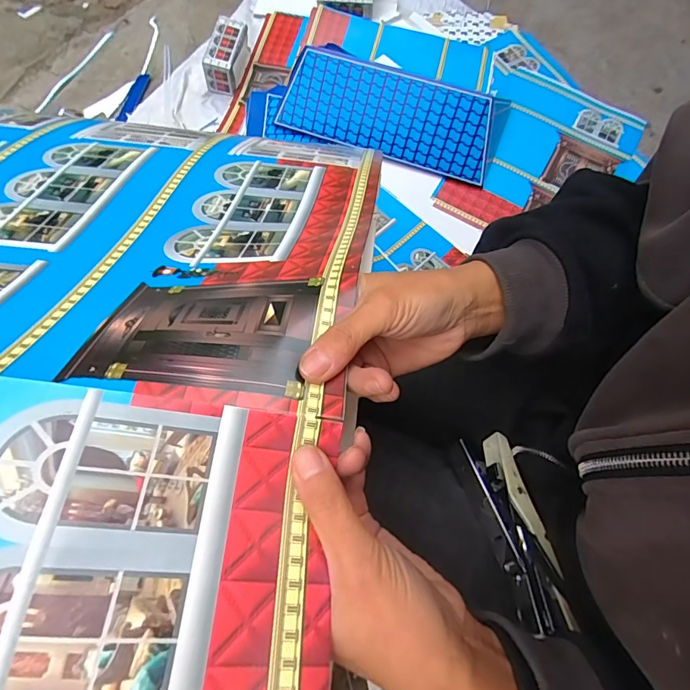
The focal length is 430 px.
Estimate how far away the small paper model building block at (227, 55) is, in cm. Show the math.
Endpoints: (236, 20), (212, 93)
Real size: about 19.7 cm
Size in pixels = sqrt((236 - 212)^2 + (93 - 20)^2) = 77 px
Distance = focal length * real size / size in pixels = 430 * 19.7 / 77 = 110.0 cm
